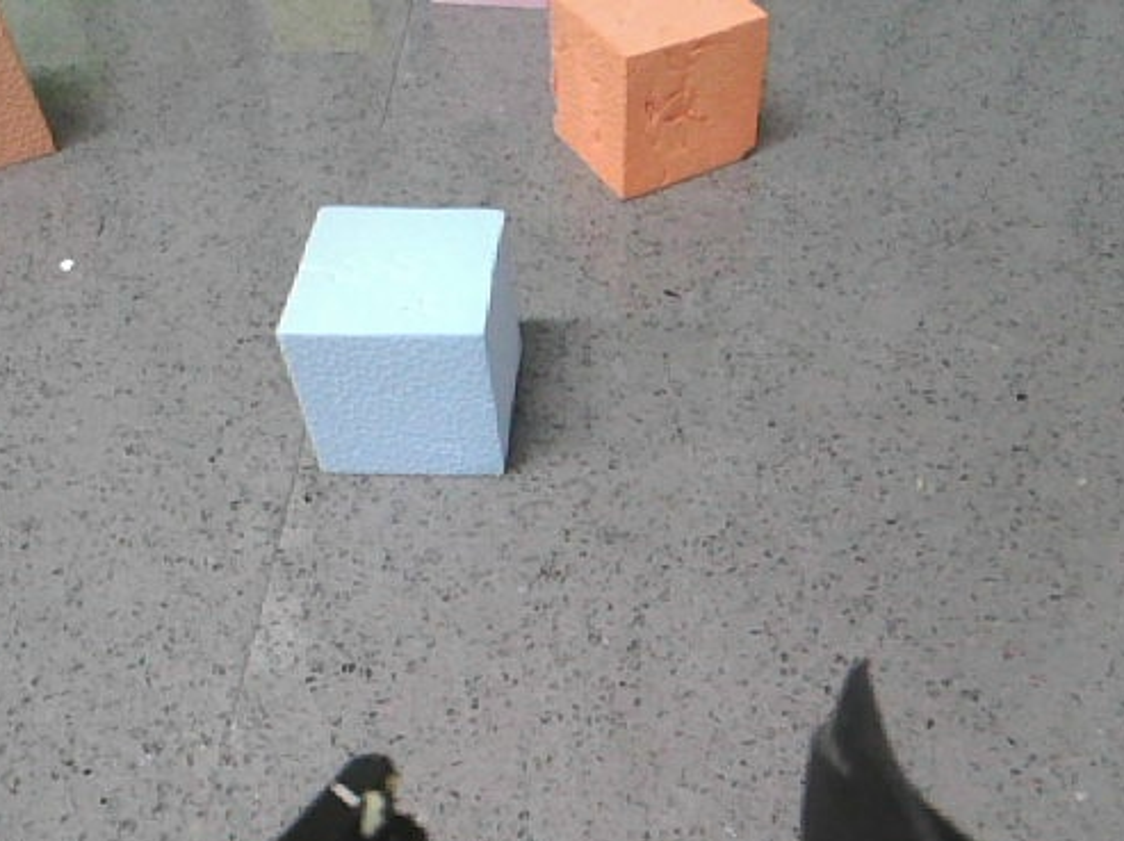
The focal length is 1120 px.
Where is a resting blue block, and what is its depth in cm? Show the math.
Pixel: (400, 320)
Edges: (398, 210), (398, 472)
Size in the image = 472 - 210 = 262 px
True size ≈ 8.2 cm
Depth = focal length · true size / size in the image = 1120 · 8.2 / 262 = 35.1 cm
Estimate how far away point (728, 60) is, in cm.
42.7
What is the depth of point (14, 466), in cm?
36.8
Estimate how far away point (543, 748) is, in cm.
29.6
